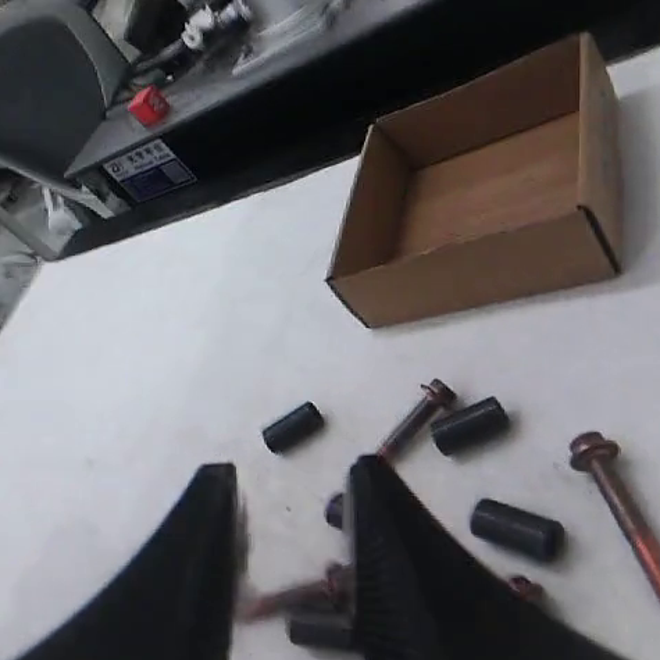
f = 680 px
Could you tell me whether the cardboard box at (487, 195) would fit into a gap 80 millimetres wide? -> no
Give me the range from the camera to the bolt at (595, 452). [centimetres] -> 28.2 centimetres
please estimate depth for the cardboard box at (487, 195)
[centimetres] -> 44.9 centimetres
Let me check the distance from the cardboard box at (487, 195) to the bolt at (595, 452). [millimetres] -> 213 millimetres
